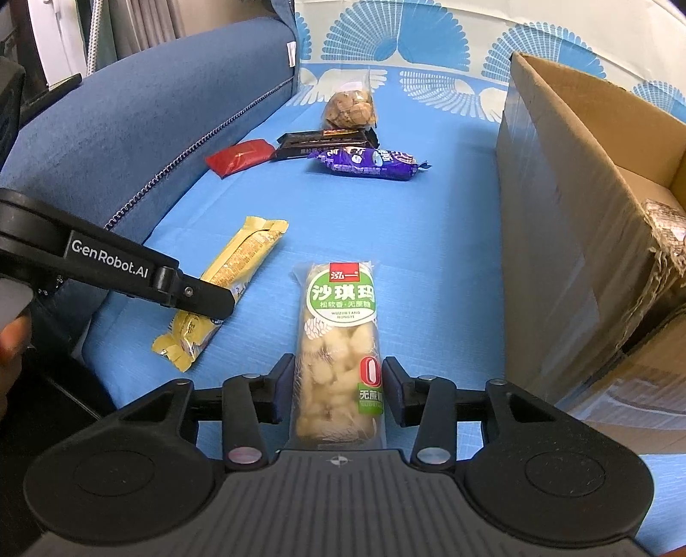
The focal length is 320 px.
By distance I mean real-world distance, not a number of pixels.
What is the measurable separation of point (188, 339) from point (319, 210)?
15.8cm

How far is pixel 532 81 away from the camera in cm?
15.9

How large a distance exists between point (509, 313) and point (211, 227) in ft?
0.820

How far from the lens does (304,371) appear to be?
0.131 m

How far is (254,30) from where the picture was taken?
39.7 centimetres

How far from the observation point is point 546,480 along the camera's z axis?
42mm

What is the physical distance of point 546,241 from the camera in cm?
13.5

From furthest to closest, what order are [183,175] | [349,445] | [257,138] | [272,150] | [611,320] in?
[257,138], [272,150], [183,175], [349,445], [611,320]

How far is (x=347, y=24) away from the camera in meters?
0.453

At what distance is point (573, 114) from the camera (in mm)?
104

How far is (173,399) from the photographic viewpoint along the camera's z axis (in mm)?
75

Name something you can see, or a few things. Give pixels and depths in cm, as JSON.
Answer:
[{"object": "green-and-red label", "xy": [341, 301], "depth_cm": 15.3}]

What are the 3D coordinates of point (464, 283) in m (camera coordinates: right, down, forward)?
(0.087, -0.002, 0.214)

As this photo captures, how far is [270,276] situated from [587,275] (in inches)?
7.66

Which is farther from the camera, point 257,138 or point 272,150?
point 257,138

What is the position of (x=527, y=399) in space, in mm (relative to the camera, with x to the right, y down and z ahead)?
(51, 31, 73)

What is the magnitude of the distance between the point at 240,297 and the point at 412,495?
0.189 m

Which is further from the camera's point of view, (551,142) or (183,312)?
(183,312)
